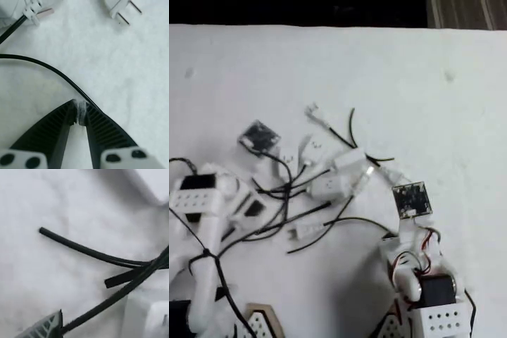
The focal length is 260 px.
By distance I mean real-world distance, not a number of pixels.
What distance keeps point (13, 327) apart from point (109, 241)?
81 mm

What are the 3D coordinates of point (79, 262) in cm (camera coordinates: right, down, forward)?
(-0.3, 0.5, 14.8)

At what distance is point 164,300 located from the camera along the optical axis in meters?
0.120

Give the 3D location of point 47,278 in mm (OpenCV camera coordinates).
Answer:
(-22, 15, 153)

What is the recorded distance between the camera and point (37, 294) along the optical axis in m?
0.155

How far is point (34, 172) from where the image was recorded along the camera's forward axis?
151 mm

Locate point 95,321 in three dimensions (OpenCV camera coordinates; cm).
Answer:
(0.6, 4.0, 14.8)

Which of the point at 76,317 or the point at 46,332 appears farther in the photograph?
the point at 76,317

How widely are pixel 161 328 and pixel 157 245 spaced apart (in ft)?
0.142

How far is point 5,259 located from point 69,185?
0.192 ft

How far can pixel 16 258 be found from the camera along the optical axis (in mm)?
156

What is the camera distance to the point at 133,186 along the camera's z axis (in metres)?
0.140

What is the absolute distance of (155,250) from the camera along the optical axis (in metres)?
0.139

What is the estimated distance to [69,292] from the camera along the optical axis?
151 mm

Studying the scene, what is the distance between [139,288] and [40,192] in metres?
0.078

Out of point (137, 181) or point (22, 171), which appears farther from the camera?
point (22, 171)

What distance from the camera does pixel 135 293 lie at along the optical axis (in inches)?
5.28

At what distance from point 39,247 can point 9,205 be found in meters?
0.031

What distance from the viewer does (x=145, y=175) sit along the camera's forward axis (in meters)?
0.119

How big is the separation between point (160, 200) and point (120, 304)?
59 mm
